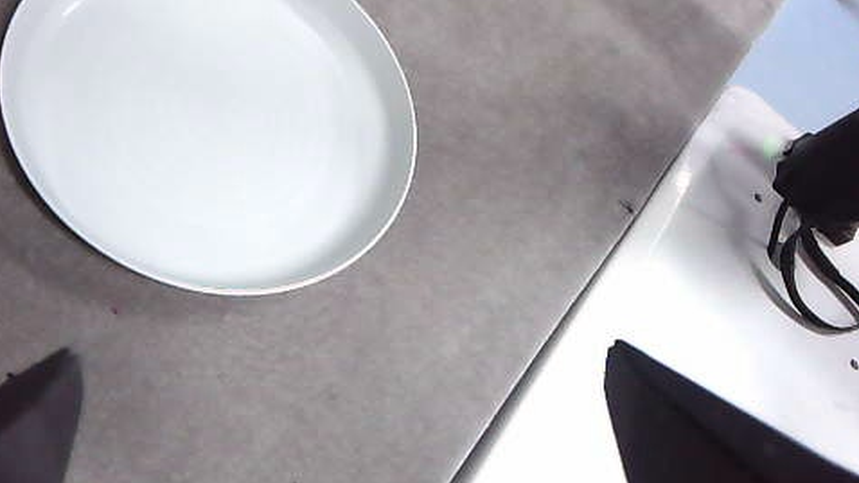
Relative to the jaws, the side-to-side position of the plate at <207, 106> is 6.5 cm to the left.
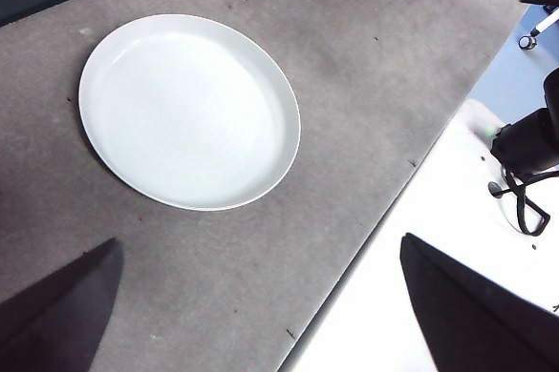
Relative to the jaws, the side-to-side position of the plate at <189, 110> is 6.5 cm to the left.
